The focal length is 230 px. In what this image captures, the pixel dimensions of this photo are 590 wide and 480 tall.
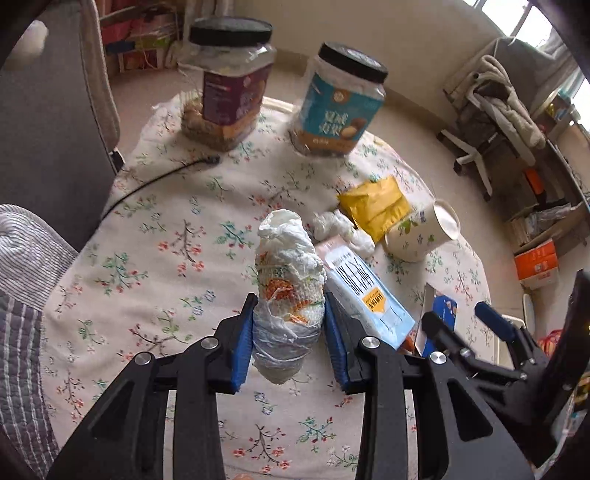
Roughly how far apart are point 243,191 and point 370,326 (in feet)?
0.63

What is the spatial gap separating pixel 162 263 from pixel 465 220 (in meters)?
1.17

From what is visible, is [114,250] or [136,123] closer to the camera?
[114,250]

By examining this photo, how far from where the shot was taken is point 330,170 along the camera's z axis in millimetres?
304

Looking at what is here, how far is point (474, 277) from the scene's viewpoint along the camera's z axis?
307mm

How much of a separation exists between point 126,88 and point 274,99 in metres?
1.04

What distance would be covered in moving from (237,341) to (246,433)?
14.9cm

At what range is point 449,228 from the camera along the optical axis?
0.22 m

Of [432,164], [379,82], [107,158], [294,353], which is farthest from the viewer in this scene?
[432,164]

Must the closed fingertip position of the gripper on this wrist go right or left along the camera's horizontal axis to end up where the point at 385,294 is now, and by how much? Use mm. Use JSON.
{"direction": "right", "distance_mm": 89}

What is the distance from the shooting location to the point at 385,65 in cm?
100.5

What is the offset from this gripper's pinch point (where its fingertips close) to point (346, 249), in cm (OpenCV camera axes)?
(5.4, -3.0, 8.4)

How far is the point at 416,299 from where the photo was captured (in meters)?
0.25

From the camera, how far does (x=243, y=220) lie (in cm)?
23.9

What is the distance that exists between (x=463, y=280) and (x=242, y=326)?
0.37 metres

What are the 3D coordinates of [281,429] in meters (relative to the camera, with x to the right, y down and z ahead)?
(-0.009, 0.167, 0.156)

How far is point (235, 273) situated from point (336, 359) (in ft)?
0.50

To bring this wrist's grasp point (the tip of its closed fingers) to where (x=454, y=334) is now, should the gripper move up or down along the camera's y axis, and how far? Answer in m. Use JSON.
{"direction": "down", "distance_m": 0.024}

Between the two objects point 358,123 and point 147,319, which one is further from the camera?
point 358,123

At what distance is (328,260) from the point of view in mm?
199

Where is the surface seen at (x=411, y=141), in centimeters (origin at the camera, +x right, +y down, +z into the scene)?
(64.8, -55.1, 101.1)

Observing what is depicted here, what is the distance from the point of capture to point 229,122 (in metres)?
0.23

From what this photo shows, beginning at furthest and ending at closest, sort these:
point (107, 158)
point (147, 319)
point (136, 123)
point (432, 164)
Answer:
point (432, 164), point (136, 123), point (107, 158), point (147, 319)

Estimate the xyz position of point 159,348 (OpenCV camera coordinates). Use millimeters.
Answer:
(-116, 92, 162)

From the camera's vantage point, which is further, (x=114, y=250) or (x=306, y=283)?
(x=114, y=250)

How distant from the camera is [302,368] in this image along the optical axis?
188mm

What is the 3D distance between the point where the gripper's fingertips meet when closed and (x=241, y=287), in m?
0.09
